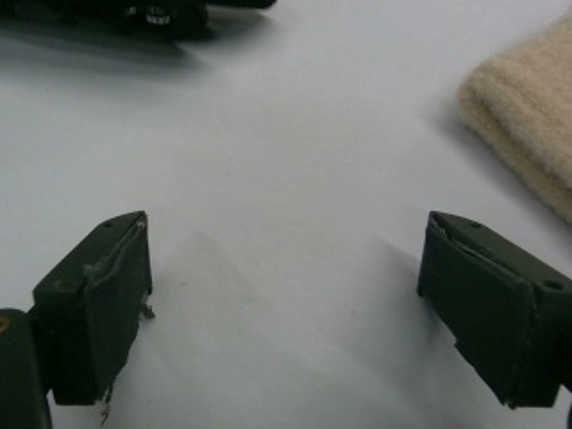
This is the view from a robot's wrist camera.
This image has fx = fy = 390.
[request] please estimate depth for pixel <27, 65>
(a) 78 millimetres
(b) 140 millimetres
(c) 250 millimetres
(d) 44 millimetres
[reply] (b)
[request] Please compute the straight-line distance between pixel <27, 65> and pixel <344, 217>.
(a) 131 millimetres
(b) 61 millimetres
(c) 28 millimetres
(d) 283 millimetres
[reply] (a)
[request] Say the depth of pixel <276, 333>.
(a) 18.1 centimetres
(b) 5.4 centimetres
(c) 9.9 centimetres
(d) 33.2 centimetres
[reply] (c)
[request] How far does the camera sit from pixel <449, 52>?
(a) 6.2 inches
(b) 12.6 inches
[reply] (a)
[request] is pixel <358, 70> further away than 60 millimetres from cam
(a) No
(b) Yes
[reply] (b)
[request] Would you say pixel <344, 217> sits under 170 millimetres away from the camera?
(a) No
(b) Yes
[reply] (b)
